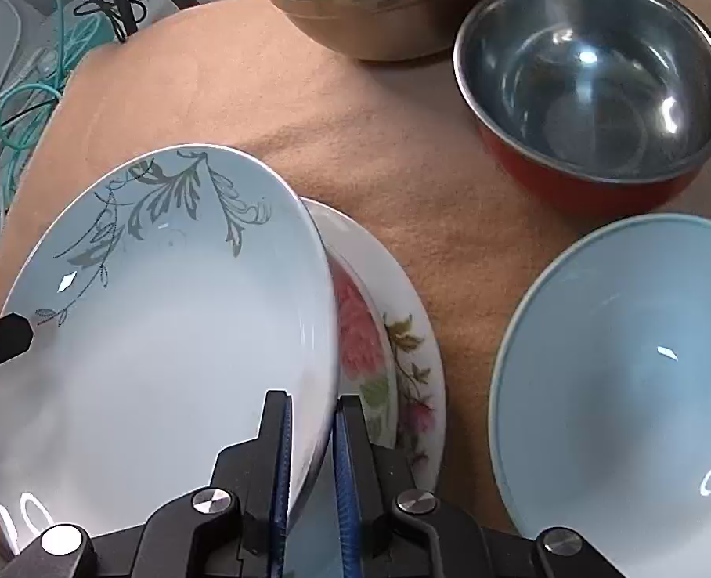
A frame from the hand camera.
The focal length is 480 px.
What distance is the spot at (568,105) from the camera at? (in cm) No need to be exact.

19 centimetres or so.

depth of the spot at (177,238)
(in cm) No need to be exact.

18 centimetres, roughly.

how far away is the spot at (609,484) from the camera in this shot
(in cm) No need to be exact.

It's roughly 14 centimetres from the lens.

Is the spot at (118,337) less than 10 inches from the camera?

Yes

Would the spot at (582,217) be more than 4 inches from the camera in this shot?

Yes

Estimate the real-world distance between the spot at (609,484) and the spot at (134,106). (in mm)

Best guess: 390 millimetres.

